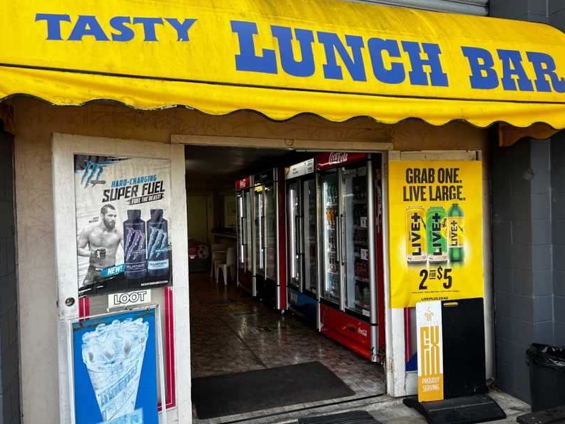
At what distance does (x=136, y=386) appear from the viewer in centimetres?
341

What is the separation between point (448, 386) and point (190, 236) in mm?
13767

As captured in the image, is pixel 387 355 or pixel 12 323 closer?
pixel 12 323

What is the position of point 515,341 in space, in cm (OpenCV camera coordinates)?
(217, 120, 448)

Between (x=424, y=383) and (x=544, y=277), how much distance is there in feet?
4.75

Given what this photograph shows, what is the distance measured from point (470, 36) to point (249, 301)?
22.3 ft

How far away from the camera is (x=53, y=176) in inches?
129

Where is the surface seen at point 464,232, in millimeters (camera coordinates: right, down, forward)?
(1704, 192, 4533)

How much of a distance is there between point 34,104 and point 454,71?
296 cm

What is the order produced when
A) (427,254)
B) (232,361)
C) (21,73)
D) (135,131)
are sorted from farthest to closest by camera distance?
(232,361) → (427,254) → (135,131) → (21,73)

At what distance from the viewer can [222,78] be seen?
9.61ft

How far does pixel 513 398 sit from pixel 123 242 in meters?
3.74

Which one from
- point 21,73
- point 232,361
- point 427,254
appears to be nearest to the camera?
point 21,73

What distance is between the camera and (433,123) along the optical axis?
11.2ft

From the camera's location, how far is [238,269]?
35.6 feet

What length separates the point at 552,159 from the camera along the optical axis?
170 inches

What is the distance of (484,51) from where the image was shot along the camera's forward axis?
3.65 metres

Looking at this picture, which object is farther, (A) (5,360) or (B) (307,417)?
(B) (307,417)

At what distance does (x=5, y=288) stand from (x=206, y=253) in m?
11.4

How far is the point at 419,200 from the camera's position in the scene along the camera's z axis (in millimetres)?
4426

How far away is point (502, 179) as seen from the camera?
4.62 meters

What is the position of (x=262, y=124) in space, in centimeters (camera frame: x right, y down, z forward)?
(-16, -73, 407)

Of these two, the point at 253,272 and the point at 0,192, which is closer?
the point at 0,192
